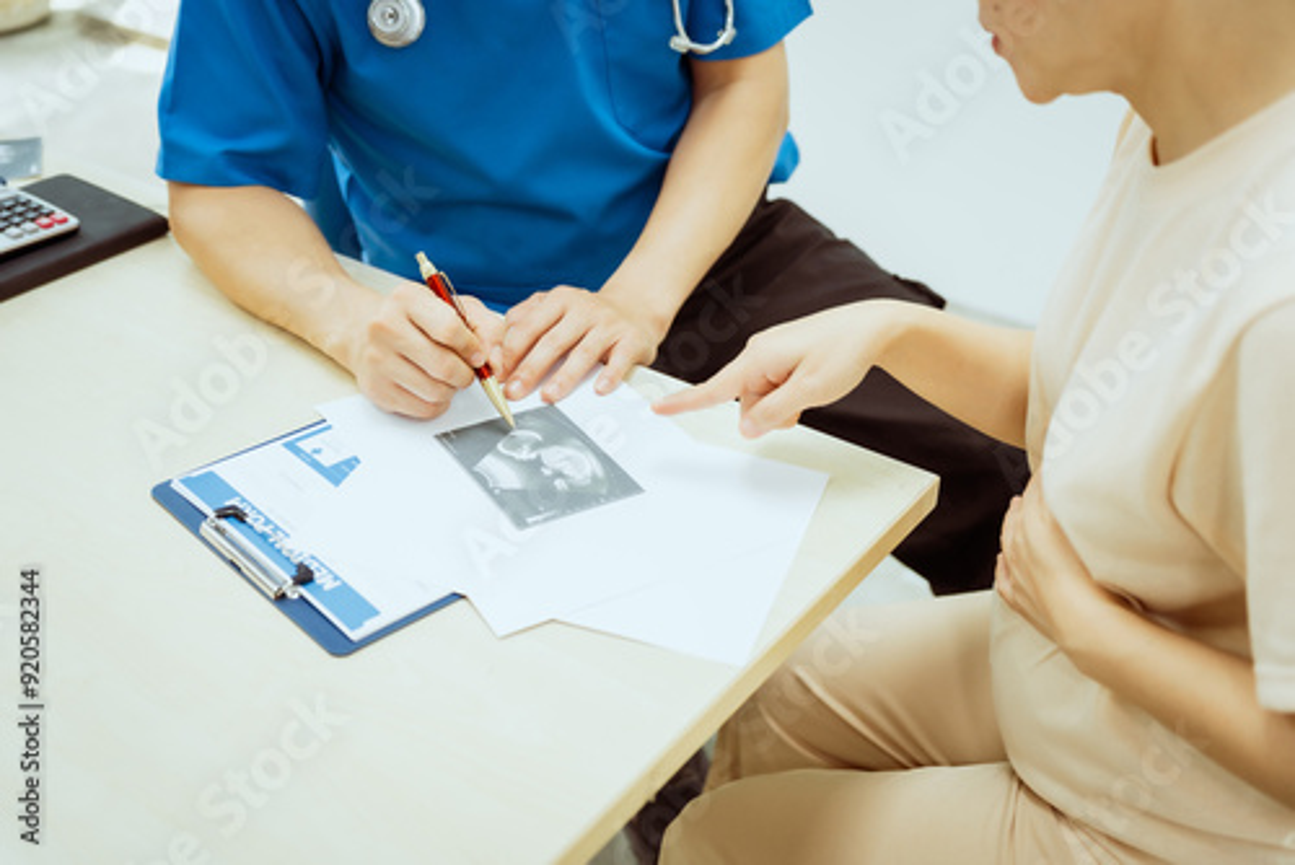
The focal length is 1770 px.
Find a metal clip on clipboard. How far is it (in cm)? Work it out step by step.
Location: (252, 558)
Endpoints: (205, 519), (299, 596)
Apparent size = sqrt((299 - 205)^2 + (596 - 519)^2) = 122 px
Physical size: about 7.9 cm
Distance from the camera = focal length * physical size / apparent size = 1770 * 7.9 / 122 = 114.6 cm
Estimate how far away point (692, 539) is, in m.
1.18
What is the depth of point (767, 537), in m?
1.18
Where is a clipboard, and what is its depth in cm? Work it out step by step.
Location: (273, 563)
Endpoints: (161, 483), (379, 638)
Apparent size = sqrt((379 - 161)^2 + (638 - 483)^2) = 267 px
Physical size: about 17.4 cm
Distance from the camera = focal length * physical size / apparent size = 1770 * 17.4 / 267 = 115.3 cm
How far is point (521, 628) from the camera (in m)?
1.11
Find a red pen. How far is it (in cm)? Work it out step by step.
Location: (451, 299)
Endpoints: (420, 252), (514, 428)
Apparent size = sqrt((514 - 420)^2 + (428 - 252)^2) = 200 px
Physical size: about 14.9 cm
Distance from the camera = focal length * physical size / apparent size = 1770 * 14.9 / 200 = 131.9 cm
